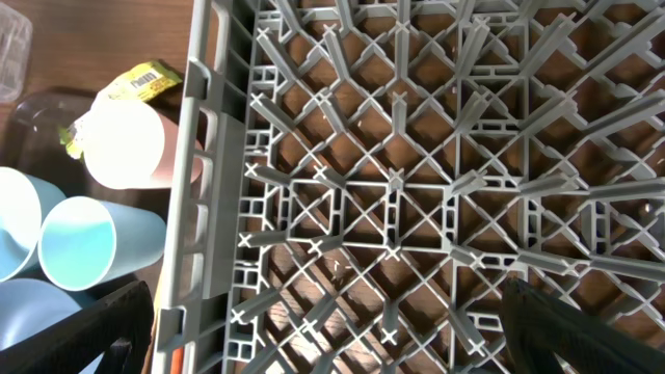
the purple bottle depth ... not in the image
